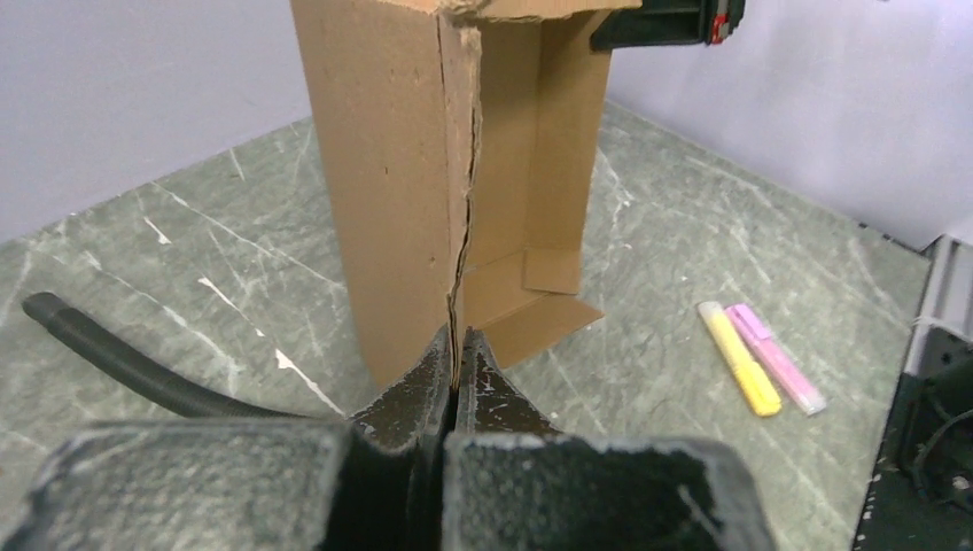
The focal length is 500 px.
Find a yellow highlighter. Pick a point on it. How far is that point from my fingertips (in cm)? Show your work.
Where the fingertips would meet: at (464, 336), depth ≈ 14.9 cm
Yellow highlighter: at (761, 395), depth ≈ 42.0 cm
Ahead = object depth - fingertip depth = 42.0 - 14.9 = 27.1 cm
Right of the fingertips ≈ 24.2 cm
Down from the fingertips ≈ 8.2 cm
Total distance = √(ahead² + right² + down²) = √(27.1² + 24.2² + 8.2²) = 37.2 cm
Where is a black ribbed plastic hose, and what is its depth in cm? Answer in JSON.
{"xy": [191, 401], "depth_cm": 35.5}
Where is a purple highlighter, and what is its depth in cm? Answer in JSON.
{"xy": [755, 333], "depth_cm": 46.3}
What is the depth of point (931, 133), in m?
0.575
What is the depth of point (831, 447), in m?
0.413
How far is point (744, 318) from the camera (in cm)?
47.5
